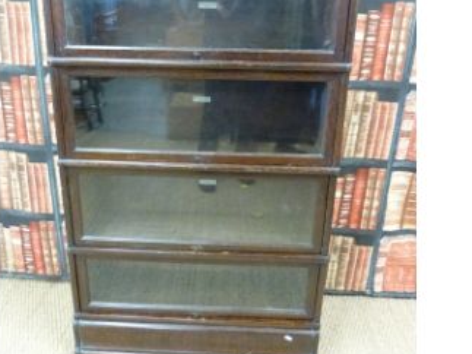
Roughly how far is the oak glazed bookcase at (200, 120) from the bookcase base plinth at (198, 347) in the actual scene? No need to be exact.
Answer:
0.8 metres
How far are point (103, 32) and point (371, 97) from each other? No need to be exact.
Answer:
1.0 metres
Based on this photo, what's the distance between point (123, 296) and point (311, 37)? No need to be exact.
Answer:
1.1 metres
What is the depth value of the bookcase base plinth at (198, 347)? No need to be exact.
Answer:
2.2 metres
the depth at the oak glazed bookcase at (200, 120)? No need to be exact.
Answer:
1.9 metres
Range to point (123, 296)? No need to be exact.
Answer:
2.2 metres
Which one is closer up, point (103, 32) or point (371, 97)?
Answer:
point (103, 32)
